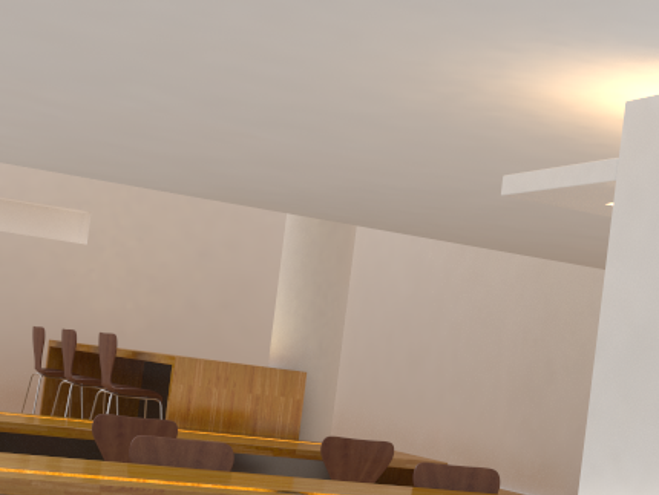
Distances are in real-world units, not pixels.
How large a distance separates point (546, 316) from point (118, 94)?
7.55m

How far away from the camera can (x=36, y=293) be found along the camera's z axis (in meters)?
10.6

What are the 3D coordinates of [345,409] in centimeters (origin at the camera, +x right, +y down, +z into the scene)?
(13, 135, 1126)

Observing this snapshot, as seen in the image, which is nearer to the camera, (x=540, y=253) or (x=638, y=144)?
(x=638, y=144)

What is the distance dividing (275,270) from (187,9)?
1046 cm

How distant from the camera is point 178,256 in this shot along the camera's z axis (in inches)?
436

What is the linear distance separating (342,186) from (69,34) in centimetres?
69

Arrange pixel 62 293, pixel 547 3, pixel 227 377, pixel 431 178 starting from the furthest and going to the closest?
pixel 62 293 → pixel 227 377 → pixel 431 178 → pixel 547 3

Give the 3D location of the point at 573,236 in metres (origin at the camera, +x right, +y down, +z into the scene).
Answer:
(0.35, -0.02, 1.94)

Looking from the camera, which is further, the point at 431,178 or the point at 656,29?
the point at 431,178

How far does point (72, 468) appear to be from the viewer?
4249mm

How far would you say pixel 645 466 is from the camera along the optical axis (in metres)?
0.84

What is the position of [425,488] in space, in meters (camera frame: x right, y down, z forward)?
(0.37, 0.94, 5.22)

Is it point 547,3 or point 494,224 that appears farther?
point 494,224

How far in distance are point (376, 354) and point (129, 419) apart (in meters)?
5.00

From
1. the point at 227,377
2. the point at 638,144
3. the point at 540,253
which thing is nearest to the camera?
the point at 638,144

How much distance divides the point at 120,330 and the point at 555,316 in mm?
3861

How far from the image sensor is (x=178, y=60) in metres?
1.12

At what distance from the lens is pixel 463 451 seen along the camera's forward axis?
30.7 ft

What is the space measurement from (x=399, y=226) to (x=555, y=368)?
21.5ft

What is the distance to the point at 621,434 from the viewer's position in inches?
34.1

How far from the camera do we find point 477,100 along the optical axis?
1.12m

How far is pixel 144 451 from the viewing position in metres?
4.84
